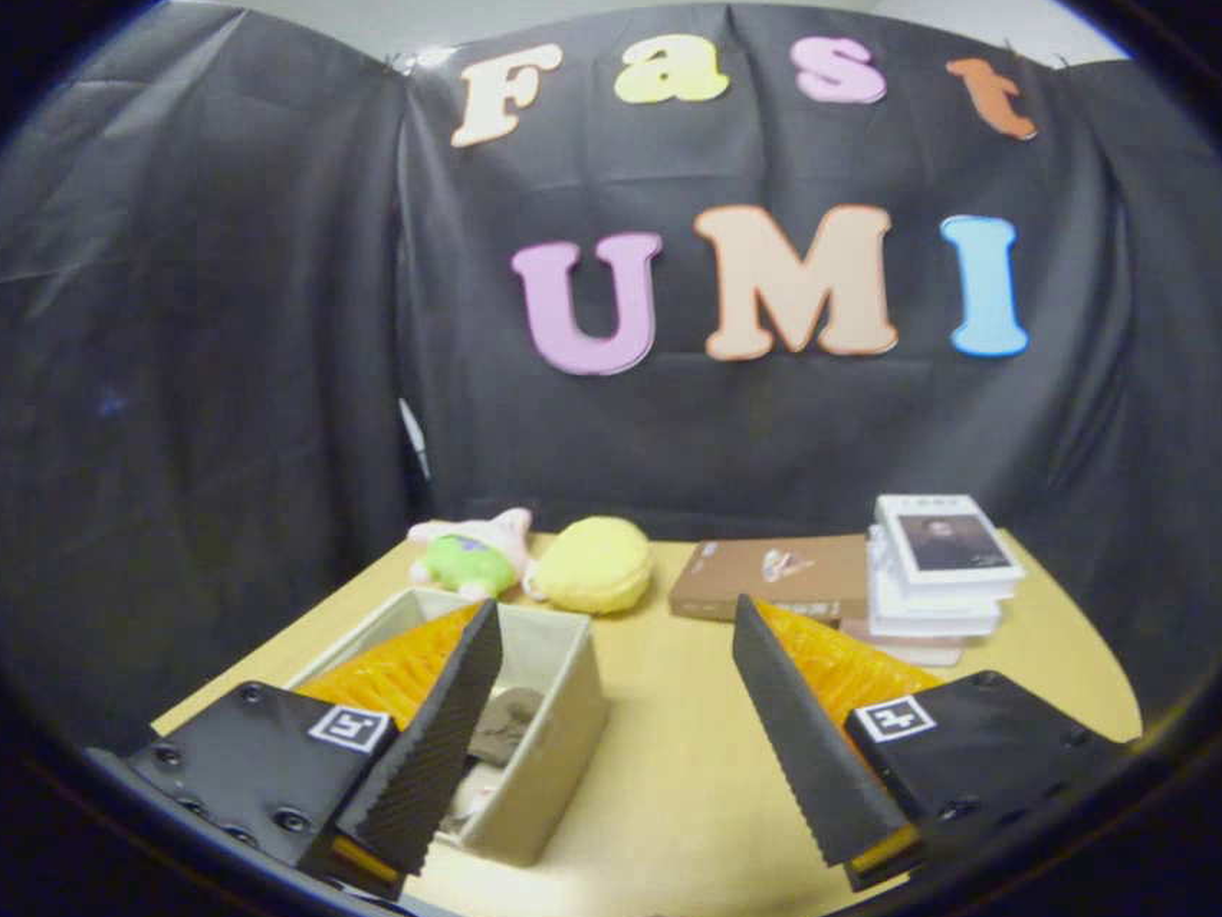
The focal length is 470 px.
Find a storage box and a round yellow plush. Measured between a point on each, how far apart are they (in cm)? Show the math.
Storage box: at (549, 659), depth ≈ 39.4 cm
Round yellow plush: at (594, 558), depth ≈ 59.6 cm
Offset across the image ≈ 6.4 cm
Depth offset = 59.6 − 39.4 = 20.2 cm
Total distance = √(offset across the image² + depth offset²) = √(6.4² + 20.2²) = 21.2 cm
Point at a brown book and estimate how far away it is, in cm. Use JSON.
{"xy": [800, 572], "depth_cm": 56.9}
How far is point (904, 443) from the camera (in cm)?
79.5
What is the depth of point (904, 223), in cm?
69.1
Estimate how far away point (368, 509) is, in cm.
88.3
